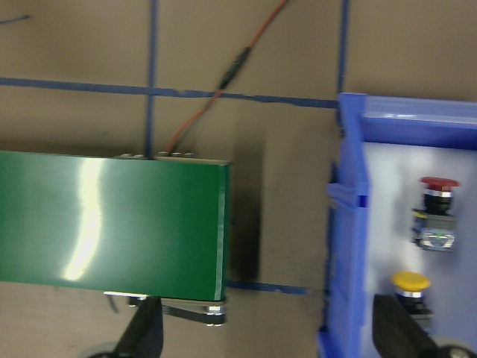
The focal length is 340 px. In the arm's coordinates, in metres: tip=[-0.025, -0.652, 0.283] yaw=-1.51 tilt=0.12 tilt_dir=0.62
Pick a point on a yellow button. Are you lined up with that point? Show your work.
Yellow button: at (411, 280)
Spot straight below the gripper: (264, 226)
Gap right in the image ≈ 0.163 m
Gap up in the image ≈ -0.056 m
Image right, in the arm's axes = (cos(yaw), sin(yaw)) = (cos(-1.51), sin(-1.51)) = (0.061, -0.998)
Image up, in the arm's axes = (-sin(yaw), cos(yaw)) = (0.998, 0.061)
Move = gap right × image right + gap up × image up = 0.163 × (0.061, -0.998) + (-0.056) × (0.998, 0.061) = (-0.046, -0.166) m
Target = tip + move = (-0.025, -0.652) + (-0.046, -0.166) = (-0.071, -0.818) m
Length of the move = √((-0.046)² + (-0.166)²) = 0.172 m
Lined up (within 0.02 m)? 0.172 ≥ 0.02, so no
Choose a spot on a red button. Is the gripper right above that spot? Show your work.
Red button: at (437, 183)
Spot straight below the gripper: (264, 226)
Gap right in the image ≈ 0.193 m
Gap up in the image ≈ 0.052 m
Image right, in the arm's axes = (cos(yaw), sin(yaw)) = (cos(-1.51), sin(-1.51)) = (0.061, -0.998)
Image up, in the arm's axes = (-sin(yaw), cos(yaw)) = (0.998, 0.061)
Move = gap right × image right + gap up × image up = 0.193 × (0.061, -0.998) + 0.052 × (0.998, 0.061) = (0.064, -0.189) m
Target = tip + move = (-0.025, -0.652) + (0.064, -0.189) = (0.039, -0.841) m
Length of the move = √(0.064² + (-0.189)²) = 0.200 m
Lined up (within 0.02 m)? 0.200 ≥ 0.02, so no
